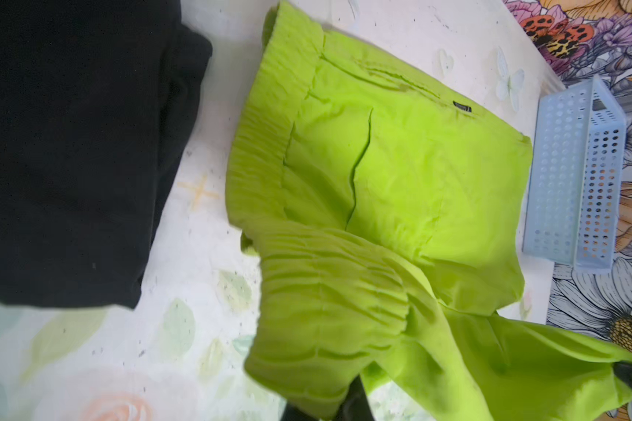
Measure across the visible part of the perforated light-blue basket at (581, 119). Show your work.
True size ≈ 31.8 cm
Edges: (566, 263), (588, 79)
Size in pixels = √((588 - 566)² + (263 - 79)²) = 185 px
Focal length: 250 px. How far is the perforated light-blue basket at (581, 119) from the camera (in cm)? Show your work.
Distance from the camera = focal length × true size / size in pixels = 250 × 31.8 / 185 = 43.0 cm
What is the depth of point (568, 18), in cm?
45.6
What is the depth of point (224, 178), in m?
0.22
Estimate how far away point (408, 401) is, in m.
0.35
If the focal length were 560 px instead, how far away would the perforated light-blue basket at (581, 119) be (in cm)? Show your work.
Distance from the camera = focal length × true size / size in pixels = 560 × 31.8 / 185 = 96.3 cm
